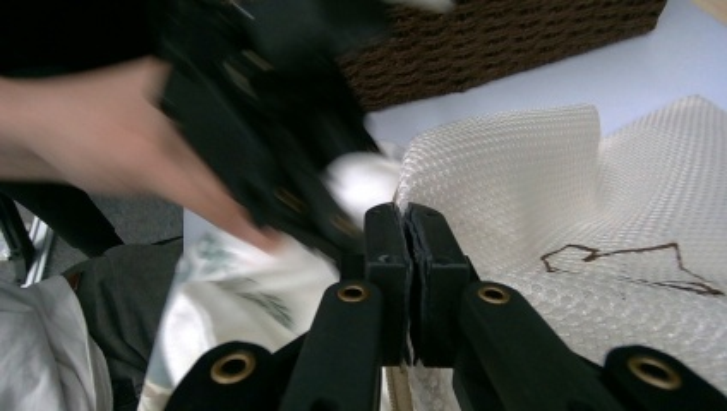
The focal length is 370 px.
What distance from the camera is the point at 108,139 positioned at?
15.6 cm

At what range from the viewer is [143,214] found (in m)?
1.166

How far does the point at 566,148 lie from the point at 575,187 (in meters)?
0.025

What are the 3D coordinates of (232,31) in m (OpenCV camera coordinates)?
(-0.044, -0.059, 0.125)

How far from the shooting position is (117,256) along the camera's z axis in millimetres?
417

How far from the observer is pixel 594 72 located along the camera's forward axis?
32.4 centimetres

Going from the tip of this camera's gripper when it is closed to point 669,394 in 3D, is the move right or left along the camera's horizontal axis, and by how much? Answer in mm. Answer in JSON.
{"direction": "right", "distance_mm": 32}

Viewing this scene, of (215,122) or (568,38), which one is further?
(568,38)

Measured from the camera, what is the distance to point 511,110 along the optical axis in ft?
1.038

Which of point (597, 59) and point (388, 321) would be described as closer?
point (388, 321)

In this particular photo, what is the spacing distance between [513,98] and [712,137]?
0.457 feet

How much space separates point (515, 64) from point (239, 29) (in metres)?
0.273

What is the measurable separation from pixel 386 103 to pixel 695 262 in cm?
23.8

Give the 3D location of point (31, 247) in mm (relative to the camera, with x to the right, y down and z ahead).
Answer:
(-1004, 128, 1122)

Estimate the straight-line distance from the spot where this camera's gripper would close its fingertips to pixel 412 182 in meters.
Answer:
0.040

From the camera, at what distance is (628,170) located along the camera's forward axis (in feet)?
0.750

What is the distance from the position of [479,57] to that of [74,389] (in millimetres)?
451

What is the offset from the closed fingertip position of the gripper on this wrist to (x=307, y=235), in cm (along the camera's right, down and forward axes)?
(-3.0, 0.5, 3.1)

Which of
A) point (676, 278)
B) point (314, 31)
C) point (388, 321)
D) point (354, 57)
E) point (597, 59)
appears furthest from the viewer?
point (597, 59)

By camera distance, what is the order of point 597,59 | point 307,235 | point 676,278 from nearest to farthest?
point 307,235 → point 676,278 → point 597,59

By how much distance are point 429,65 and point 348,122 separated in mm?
174

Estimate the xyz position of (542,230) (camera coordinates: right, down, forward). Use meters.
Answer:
(0.098, 0.014, 0.202)

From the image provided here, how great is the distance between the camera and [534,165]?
0.194 meters

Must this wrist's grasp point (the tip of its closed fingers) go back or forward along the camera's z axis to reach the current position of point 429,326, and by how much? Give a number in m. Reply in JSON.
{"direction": "back", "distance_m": 0.037}

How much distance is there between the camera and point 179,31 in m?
0.122

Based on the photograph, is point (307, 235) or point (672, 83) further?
point (672, 83)

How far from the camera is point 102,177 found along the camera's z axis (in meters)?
0.170
